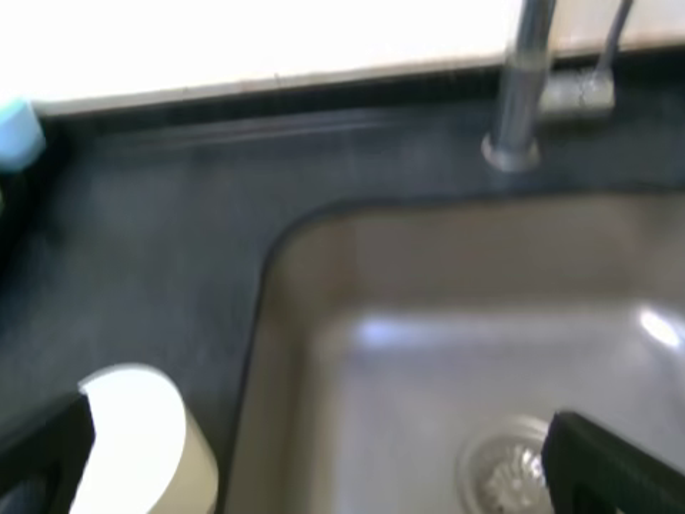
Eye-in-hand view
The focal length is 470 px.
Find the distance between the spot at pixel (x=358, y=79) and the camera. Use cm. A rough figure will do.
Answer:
47 centimeters
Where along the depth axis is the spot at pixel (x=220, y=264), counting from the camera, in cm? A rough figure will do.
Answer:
39 centimeters
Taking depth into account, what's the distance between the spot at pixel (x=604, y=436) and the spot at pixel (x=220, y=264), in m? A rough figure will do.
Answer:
0.34 meters
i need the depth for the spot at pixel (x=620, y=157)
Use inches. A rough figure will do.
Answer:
16 inches
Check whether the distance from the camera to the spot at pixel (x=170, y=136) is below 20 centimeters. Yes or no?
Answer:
no
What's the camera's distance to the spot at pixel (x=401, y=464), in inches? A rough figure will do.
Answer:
17 inches
